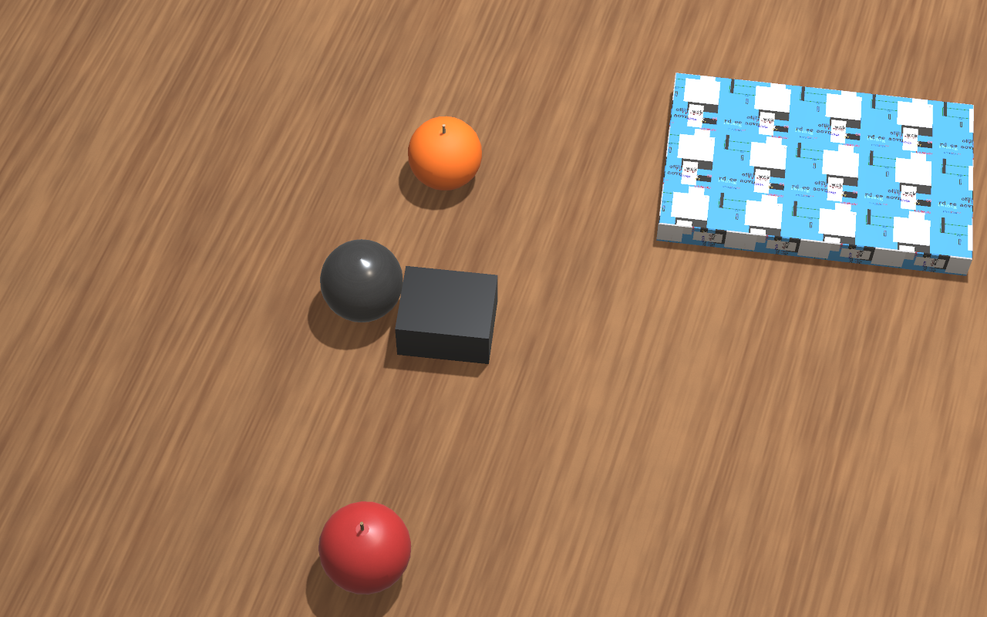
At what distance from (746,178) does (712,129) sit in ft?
0.19

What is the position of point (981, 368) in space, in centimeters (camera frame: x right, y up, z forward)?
(39.2, -4.8, 154.1)

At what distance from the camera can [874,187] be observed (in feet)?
5.26

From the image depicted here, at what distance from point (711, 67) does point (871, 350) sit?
312mm

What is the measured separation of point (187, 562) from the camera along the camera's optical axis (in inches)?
57.15

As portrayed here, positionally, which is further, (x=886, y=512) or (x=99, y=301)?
(x=99, y=301)

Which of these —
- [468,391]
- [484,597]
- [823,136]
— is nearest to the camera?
[484,597]

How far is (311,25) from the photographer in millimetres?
1730

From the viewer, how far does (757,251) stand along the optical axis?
159.9 cm

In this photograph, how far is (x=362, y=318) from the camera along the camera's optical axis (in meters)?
1.53

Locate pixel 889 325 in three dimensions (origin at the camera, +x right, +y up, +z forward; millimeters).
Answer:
(322, -13, 1563)

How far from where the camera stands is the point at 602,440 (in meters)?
1.51

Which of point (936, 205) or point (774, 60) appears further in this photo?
point (774, 60)

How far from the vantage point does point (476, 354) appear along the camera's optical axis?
153.2 centimetres

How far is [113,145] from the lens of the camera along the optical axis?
165.9 centimetres

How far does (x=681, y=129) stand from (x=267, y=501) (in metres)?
0.47

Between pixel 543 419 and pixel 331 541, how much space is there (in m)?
0.21
